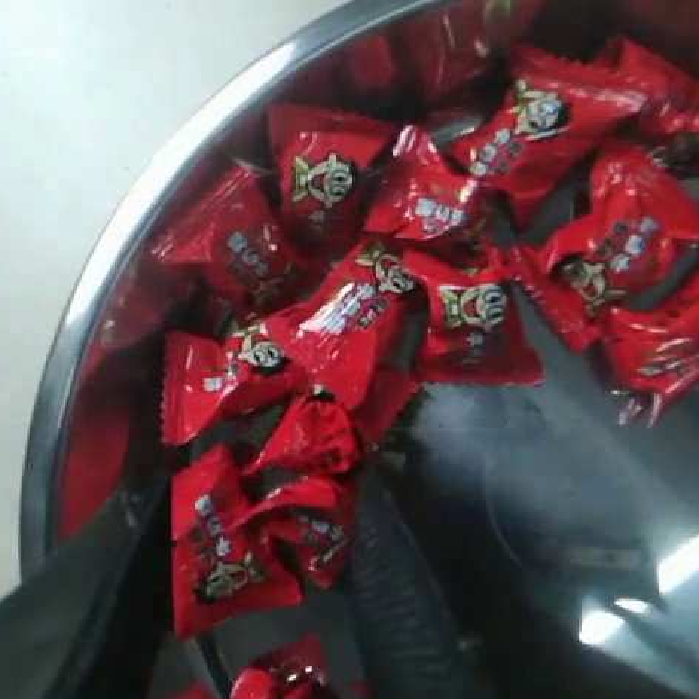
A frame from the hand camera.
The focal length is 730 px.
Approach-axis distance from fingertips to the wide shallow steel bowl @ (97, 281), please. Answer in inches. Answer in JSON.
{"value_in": 2.3}

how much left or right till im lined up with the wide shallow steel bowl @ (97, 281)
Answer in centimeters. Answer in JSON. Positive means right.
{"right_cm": -3.8}

